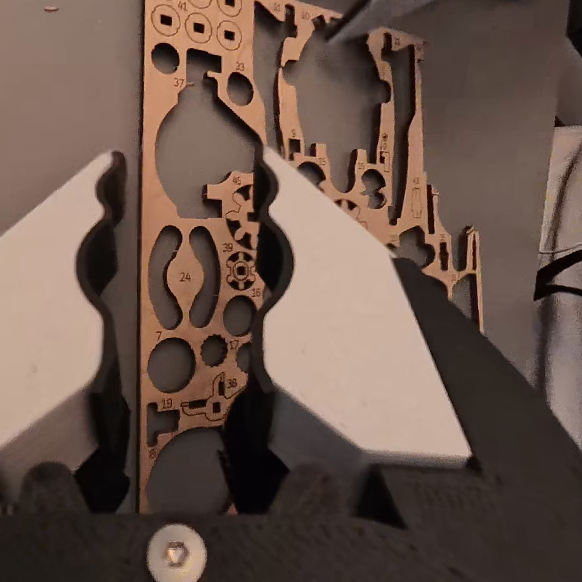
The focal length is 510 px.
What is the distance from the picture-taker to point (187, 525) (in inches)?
2.23

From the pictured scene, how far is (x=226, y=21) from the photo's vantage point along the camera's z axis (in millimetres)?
162

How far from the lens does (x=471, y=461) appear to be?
7.3cm

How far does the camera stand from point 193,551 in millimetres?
56

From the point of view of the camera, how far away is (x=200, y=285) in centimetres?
16.2

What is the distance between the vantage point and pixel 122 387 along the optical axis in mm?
151

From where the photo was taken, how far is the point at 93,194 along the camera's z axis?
103 millimetres
